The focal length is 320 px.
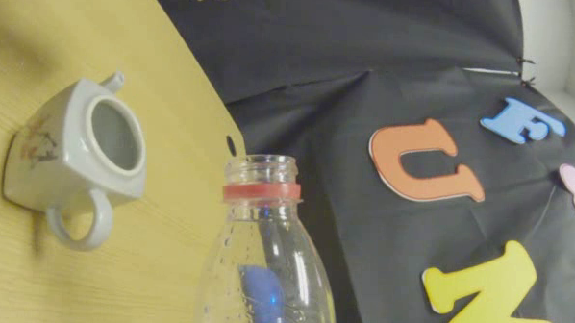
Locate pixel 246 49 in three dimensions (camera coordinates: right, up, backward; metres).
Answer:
(-0.123, 0.442, -1.014)

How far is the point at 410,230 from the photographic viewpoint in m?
0.720

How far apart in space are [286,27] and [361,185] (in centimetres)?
67.7

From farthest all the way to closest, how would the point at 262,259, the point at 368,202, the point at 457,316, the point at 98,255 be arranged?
the point at 368,202 → the point at 457,316 → the point at 98,255 → the point at 262,259

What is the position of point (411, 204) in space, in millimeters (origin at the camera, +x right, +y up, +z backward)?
(309, -103, -750)

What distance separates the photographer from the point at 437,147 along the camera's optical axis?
80.8 centimetres

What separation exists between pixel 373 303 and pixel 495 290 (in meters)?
0.306

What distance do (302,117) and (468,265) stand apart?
0.625 m

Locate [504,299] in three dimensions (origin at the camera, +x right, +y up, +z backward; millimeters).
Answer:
(514, -301, -542)

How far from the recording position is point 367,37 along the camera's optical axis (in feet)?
3.334

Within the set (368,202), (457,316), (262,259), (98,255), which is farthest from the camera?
(368,202)

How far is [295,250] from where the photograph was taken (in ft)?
0.354

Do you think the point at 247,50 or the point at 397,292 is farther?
the point at 247,50

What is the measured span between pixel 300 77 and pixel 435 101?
40.6 cm

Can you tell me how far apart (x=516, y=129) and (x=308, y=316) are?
3.433ft

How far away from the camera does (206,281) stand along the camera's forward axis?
103 millimetres

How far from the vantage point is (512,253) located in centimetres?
62.6

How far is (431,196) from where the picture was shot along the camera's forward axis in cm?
75.9

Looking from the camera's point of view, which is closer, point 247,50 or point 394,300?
point 394,300

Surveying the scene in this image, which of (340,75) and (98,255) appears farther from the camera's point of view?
(340,75)

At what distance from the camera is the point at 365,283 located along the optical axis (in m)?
0.652

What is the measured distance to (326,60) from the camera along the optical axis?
3.213 ft

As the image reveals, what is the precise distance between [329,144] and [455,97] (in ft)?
1.489
